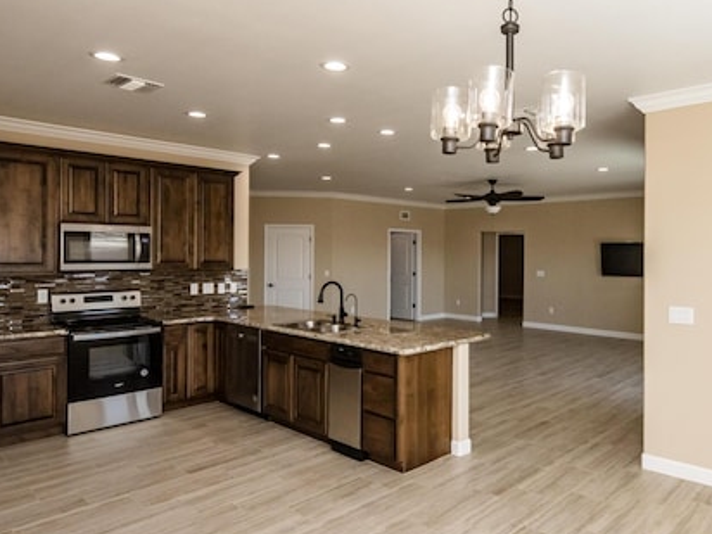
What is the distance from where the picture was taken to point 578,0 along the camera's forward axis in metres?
2.43

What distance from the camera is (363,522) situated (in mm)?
3184

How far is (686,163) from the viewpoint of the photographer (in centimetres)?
359

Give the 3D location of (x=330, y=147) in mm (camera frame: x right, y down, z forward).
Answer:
(-239, -1271, 6137)

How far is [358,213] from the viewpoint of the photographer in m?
11.0

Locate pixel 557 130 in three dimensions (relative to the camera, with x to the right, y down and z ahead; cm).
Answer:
(74, -50, 198)

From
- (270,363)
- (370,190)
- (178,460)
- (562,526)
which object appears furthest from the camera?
(370,190)

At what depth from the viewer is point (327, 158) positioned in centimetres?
681

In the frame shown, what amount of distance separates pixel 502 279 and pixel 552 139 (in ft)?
44.5

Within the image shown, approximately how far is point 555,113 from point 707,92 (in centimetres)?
225

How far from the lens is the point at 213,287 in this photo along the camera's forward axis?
647 cm

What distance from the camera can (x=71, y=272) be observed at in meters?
5.37

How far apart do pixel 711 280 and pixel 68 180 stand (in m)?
5.20

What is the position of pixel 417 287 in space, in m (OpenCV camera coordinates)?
(1.37, 0.46, 12.08)

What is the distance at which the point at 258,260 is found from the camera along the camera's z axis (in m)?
10.5

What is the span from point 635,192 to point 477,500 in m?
7.60

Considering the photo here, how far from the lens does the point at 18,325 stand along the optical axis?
521 cm

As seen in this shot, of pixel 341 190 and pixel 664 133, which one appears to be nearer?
pixel 664 133

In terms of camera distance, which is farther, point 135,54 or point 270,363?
point 270,363

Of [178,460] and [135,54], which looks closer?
[135,54]

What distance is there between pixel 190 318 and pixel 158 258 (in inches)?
26.1

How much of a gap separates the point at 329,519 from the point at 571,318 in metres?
8.44

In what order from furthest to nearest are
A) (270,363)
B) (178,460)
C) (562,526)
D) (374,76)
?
(270,363)
(178,460)
(374,76)
(562,526)
